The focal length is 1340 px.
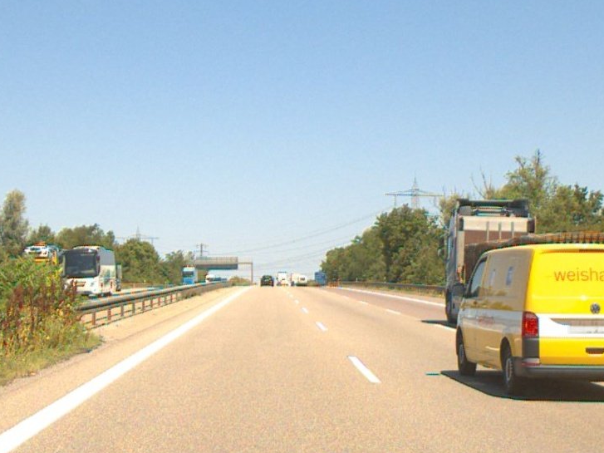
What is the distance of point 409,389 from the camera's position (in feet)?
58.8

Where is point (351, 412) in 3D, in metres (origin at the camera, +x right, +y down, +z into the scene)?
(0.55, 1.95, 14.71)

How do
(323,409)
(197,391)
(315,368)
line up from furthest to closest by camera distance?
(315,368)
(197,391)
(323,409)

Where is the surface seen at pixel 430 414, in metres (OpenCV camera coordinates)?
(1.41, 1.96, 14.66)

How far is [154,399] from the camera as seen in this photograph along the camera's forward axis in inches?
627

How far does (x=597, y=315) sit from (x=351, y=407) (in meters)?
3.13

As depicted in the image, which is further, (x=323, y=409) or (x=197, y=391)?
(x=197, y=391)

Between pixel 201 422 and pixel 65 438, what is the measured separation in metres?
1.81

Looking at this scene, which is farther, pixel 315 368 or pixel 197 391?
pixel 315 368

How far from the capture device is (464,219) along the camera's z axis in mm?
42323

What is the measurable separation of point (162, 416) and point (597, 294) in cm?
539

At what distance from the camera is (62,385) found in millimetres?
17782

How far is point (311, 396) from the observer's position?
16.6 metres

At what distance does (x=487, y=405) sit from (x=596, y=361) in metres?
1.37

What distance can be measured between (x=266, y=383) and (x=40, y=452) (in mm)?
7374

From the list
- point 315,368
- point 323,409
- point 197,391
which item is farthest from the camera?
point 315,368

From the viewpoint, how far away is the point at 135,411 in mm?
14658

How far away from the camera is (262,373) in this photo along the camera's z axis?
65.9 ft

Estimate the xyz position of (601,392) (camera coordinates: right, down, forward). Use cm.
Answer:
(399, 211, 1793)

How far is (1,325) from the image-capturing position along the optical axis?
67.9ft

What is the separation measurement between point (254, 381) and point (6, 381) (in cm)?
357

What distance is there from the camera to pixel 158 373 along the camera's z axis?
19.8 metres
